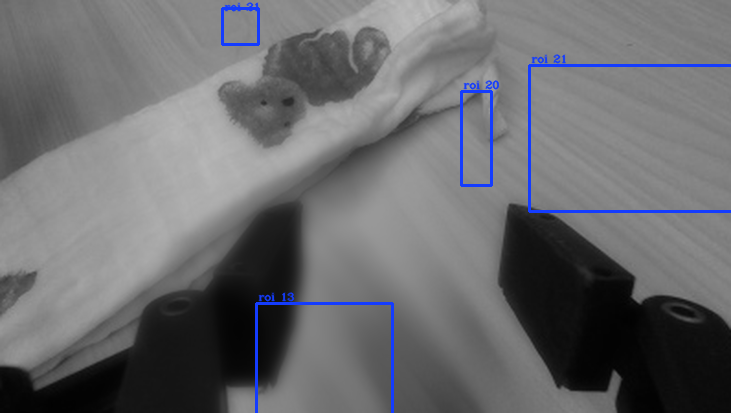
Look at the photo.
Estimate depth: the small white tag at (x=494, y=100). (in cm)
16.5
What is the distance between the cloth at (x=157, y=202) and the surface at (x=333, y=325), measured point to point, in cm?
7.8
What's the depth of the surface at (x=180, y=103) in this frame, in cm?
16.0
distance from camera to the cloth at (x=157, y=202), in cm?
14.3
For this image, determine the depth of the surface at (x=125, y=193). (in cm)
14.5
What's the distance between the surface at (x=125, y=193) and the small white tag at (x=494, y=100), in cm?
14.9
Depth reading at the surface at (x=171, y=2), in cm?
22.6
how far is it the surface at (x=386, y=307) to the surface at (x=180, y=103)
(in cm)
11.4
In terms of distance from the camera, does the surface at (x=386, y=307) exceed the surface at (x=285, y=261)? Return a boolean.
True
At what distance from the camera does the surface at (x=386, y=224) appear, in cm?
14.5
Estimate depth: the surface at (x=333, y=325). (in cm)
12.8
